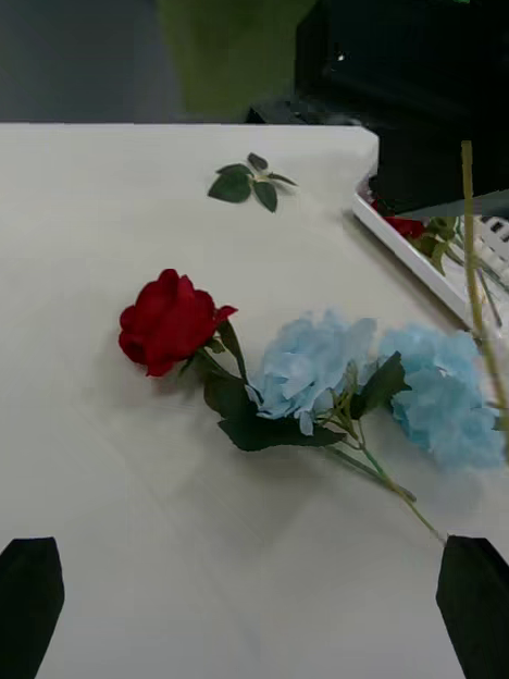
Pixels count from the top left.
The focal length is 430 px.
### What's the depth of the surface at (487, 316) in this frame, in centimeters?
Estimated at 67.0 centimeters.

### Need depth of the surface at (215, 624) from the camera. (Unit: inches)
About 10.6 inches.

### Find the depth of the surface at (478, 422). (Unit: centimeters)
Around 41.2 centimeters.

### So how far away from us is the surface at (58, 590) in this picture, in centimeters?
That's 10.1 centimeters.

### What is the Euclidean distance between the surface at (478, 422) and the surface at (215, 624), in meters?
Roughly 0.297 meters in a straight line.

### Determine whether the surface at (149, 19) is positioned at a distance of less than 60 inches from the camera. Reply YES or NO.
NO

